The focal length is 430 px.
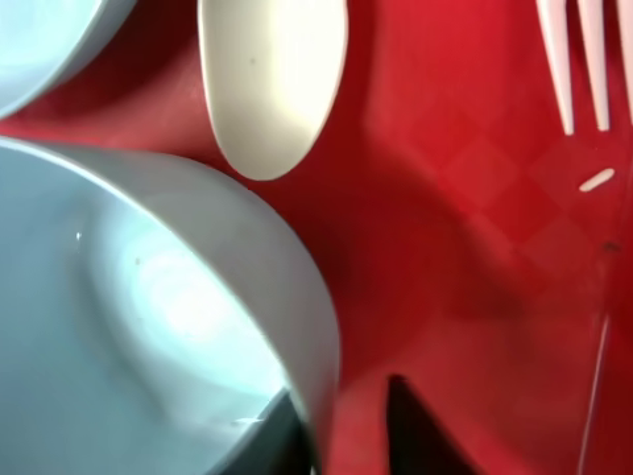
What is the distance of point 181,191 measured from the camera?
3.39 inches

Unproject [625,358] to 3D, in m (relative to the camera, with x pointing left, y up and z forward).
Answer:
(-0.070, -0.027, 0.091)

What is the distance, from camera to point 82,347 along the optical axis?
14.2 centimetres

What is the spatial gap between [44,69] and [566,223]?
138mm

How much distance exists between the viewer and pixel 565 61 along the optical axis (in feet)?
0.24

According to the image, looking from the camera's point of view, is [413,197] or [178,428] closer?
[413,197]

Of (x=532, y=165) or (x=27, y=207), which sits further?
(x=27, y=207)

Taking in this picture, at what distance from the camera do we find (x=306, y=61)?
0.09m

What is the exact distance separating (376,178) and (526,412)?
2.89 inches

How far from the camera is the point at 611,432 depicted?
9.9 cm

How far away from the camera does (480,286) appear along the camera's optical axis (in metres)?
0.10

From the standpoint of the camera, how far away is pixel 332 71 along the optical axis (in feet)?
0.29

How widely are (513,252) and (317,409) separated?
0.183 ft

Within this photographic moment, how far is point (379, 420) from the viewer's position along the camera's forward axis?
128mm

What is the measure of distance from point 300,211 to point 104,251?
0.06 m

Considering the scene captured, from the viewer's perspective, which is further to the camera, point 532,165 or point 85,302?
point 85,302

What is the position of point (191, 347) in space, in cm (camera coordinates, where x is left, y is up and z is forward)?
(3.9, -3.5, 13.9)
